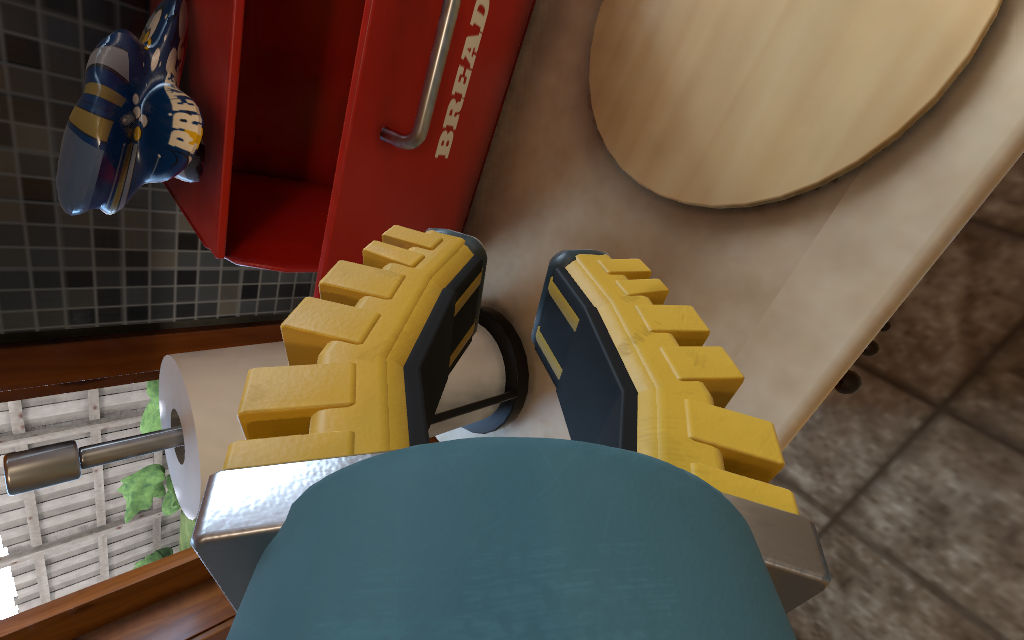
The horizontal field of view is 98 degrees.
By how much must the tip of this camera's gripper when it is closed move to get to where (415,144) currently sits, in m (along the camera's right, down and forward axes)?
(-0.065, -0.116, 0.181)

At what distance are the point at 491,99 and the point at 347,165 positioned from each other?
0.203 meters

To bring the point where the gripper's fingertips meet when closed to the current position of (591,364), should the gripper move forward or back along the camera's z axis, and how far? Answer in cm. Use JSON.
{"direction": "back", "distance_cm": 2.3}

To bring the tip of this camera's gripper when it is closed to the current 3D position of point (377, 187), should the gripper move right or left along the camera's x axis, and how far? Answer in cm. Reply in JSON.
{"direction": "left", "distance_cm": 9.9}

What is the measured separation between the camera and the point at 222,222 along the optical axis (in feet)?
1.168

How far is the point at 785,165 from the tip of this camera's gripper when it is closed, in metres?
0.269

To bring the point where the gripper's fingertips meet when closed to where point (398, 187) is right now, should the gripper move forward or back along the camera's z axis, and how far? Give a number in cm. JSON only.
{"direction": "forward", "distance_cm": 23.5}

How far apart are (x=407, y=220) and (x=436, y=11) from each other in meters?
0.156

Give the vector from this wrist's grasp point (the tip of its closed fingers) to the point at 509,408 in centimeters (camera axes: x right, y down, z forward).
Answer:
(-0.2, 9.7, 35.7)

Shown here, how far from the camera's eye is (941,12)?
9.38 inches

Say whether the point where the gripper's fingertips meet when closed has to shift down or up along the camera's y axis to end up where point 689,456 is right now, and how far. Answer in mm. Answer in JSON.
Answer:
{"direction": "down", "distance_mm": 24}

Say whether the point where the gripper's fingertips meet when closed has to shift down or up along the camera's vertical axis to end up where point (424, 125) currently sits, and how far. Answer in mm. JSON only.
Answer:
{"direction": "up", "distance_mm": 126}

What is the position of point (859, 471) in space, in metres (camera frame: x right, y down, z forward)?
(0.805, 0.351, 1.031)

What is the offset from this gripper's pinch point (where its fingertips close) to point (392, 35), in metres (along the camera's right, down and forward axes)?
(-0.073, -0.172, 0.153)

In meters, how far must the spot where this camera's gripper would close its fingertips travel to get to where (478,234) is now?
0.408

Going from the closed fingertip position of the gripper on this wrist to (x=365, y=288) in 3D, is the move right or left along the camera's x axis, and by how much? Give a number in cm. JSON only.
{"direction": "left", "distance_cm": 2.9}

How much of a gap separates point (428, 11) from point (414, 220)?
161 millimetres

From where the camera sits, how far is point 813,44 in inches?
10.89

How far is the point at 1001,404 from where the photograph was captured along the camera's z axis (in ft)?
2.852

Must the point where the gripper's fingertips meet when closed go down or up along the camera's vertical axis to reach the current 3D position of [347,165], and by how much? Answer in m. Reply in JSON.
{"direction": "up", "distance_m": 0.098}
